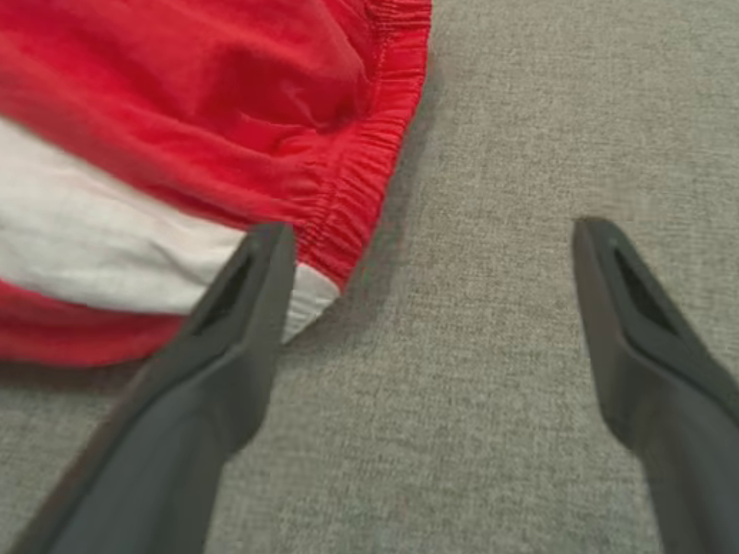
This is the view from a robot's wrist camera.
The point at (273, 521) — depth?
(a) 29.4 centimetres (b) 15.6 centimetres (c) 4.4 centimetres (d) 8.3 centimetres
(b) 15.6 centimetres
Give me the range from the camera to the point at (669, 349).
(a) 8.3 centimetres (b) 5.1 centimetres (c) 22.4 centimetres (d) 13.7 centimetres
(a) 8.3 centimetres
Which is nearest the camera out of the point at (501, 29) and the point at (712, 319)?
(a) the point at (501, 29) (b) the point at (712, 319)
(b) the point at (712, 319)
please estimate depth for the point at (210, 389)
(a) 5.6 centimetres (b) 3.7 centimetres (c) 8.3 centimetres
(c) 8.3 centimetres
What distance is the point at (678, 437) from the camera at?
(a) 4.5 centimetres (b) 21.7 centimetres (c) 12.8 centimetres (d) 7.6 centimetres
(d) 7.6 centimetres
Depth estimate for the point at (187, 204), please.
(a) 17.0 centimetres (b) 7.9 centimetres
(a) 17.0 centimetres
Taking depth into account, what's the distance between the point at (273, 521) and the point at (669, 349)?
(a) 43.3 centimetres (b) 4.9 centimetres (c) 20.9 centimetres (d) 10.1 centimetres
(d) 10.1 centimetres
